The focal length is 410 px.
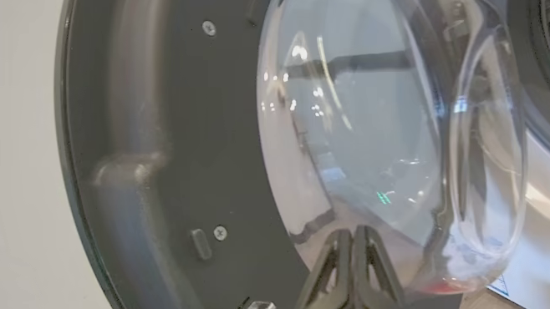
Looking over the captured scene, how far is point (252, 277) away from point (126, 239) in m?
0.055

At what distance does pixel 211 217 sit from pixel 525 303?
0.637m

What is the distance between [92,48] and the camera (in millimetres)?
164

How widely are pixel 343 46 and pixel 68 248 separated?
93.8cm

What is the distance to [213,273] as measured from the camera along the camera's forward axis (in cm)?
17.1

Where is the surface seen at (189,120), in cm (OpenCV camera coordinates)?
(-3.3, -1.3, 17.2)

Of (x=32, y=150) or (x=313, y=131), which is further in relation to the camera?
(x=32, y=150)

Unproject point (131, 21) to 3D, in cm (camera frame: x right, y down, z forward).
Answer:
(-5.4, -5.1, 16.9)

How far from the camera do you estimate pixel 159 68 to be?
0.547 ft

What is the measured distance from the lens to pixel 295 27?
0.200m

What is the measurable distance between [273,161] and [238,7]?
7.1 centimetres

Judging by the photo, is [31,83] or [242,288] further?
[31,83]

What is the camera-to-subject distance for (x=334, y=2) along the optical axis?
0.206 meters

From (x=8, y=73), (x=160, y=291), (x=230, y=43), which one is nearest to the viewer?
(x=160, y=291)

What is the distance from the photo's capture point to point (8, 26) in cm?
83.4

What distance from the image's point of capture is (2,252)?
0.914 m

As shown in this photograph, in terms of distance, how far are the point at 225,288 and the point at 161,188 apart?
49mm

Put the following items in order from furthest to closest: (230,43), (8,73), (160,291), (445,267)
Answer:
(8,73)
(445,267)
(230,43)
(160,291)

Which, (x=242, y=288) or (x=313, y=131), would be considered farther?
(x=313, y=131)

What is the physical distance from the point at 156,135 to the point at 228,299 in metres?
0.073

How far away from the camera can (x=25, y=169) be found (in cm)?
89.7

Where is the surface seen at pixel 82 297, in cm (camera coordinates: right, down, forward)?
(-43.9, 33.3, 100.7)

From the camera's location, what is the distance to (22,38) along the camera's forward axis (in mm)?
848
